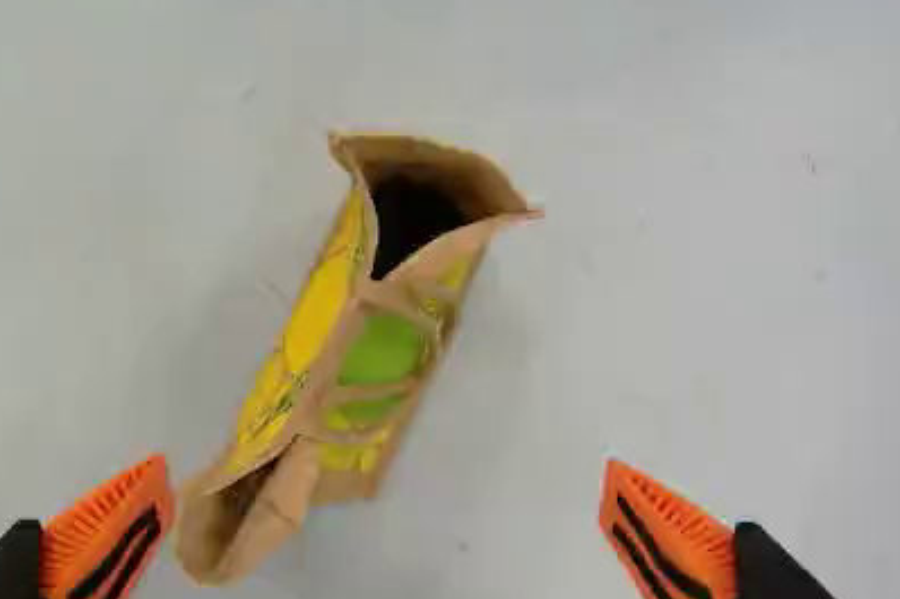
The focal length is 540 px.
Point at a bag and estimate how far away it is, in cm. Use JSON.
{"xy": [335, 392], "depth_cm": 56.4}
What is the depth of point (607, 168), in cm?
80.5
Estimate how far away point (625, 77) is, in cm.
80.5
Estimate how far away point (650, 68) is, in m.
0.804
